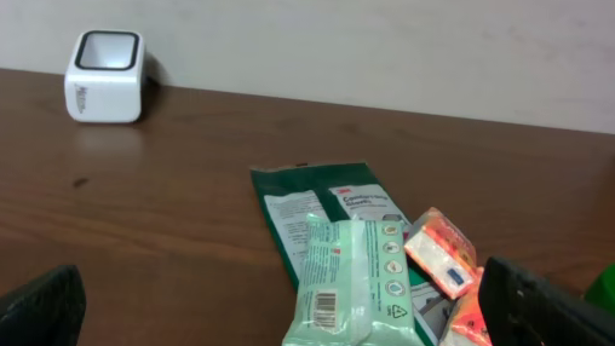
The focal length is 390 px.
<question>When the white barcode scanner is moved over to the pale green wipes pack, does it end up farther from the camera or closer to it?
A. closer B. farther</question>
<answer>A.</answer>
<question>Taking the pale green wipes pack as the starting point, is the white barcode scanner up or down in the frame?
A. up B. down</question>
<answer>A.</answer>
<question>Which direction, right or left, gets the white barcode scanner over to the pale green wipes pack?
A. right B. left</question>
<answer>A.</answer>
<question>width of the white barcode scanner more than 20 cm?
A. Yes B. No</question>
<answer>B.</answer>
